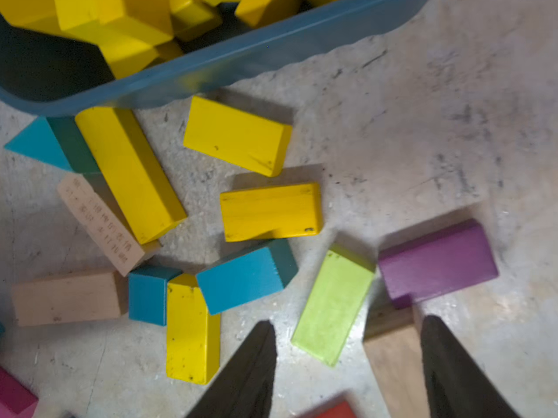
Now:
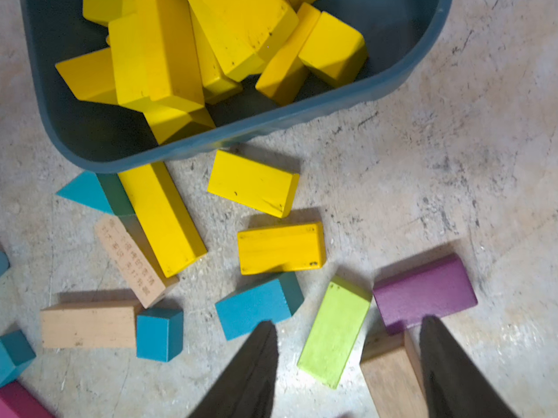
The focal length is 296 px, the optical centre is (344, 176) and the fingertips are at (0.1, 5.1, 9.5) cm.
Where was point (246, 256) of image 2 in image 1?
[231, 221]
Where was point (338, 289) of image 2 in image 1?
[337, 258]
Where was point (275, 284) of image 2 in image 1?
[264, 253]
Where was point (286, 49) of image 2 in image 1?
out of view
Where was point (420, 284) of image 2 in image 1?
[432, 254]
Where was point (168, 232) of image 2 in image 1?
[140, 193]
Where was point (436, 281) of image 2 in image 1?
[451, 250]
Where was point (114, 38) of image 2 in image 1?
out of view
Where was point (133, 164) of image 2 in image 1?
[84, 103]
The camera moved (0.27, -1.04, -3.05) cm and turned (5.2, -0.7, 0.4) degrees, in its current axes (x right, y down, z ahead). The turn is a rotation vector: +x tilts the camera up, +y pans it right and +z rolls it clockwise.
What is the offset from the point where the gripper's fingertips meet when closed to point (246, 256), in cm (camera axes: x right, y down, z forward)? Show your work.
Match in image 1: (231, 221)
Lens distortion: small
Corrected for the turn = (231, 221) rotated by (-5.2, 0.7, -0.4) degrees = (234, 249)
Disparity in x = 234 - 246 = -12 px
Pixels from centre = 234 - 344 = -110 px
Depth = (focal length * move right - pixels from centre * move ahead) / disparity = (296 * 0.27 - (-110) * (-3.05)) / (-12) = (79.92 - 335.5) / (-12) = -255.58 / (-12) = 21.3 cm
Right of the camera ≈ -7.1 cm
Down from the camera ≈ 5.4 cm
Offset = (right, down, depth) - fingertips = (-7.1, 5.4, 21.3) - (0.1, 5.1, 9.5) = (-7.2, 0.3, 11.8) cm
Between the fingers? no
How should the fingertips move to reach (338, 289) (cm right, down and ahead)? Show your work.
Match in image 1: (337, 258)
Lens distortion: small
Corrected for the turn = (337, 258) rotated by (-5.2, 0.7, -0.4) degrees = (341, 288)
Disparity in x = 341 - 338 = 3 px, too small to triangulate
Estimated depth ≈ 19.4 cm
Right of the camera ≈ -0.4 cm
Down from the camera ≈ 6.9 cm
Offset = (right, down, depth) - fingertips = (-0.4, 6.9, 19.4) - (0.1, 5.1, 9.5) = (-0.5, 1.8, 9.9) cm
Between the fingers? no
